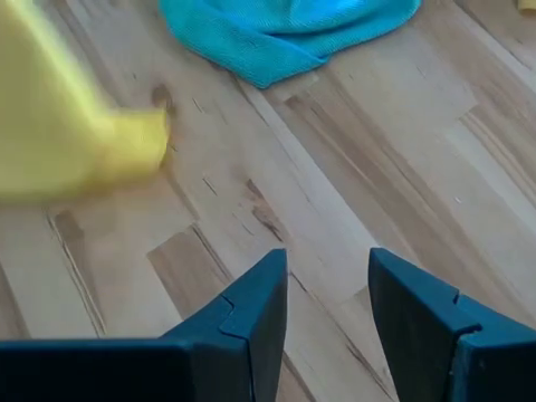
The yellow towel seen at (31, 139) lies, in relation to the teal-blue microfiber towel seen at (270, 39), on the left side of it in the image.
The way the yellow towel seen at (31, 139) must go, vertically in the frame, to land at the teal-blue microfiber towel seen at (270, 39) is up.
